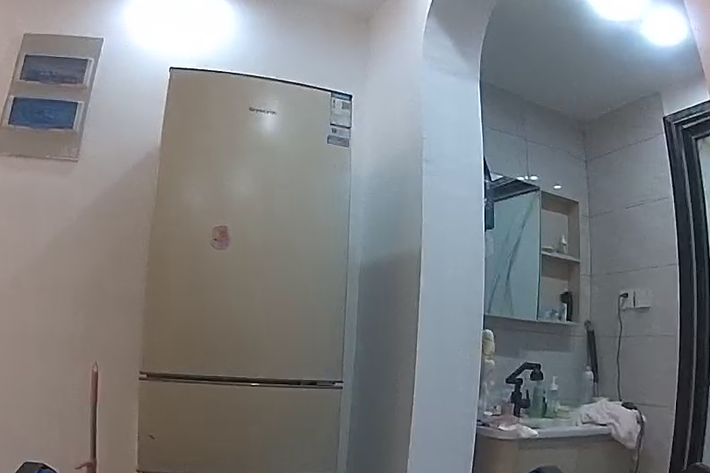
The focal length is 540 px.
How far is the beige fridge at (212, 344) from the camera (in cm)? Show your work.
Physical size ≈ 50.7 cm
Edges: (143, 341), (342, 351)
Apparent size = √((342 - 143)² + (351 - 341)²) = 199 px
Depth = focal length · physical size / apparent size = 540 · 50.7 / 199 = 137.6 cm
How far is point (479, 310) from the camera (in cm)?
161.6
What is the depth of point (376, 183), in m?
1.925
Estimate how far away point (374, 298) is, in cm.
187.5
